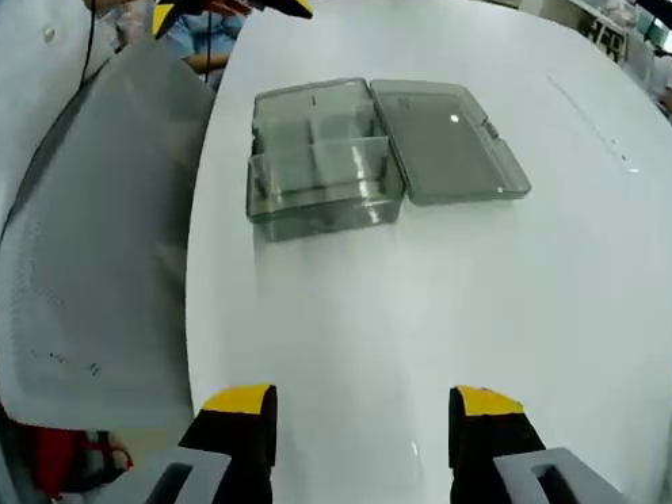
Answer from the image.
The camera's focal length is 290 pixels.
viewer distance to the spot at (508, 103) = 30.2 centimeters
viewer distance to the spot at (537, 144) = 26.7 centimeters
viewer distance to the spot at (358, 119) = 25.4 centimeters
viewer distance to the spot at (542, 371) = 16.9 centimeters
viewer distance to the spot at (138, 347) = 17.5 centimeters
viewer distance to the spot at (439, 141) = 24.0 centimeters
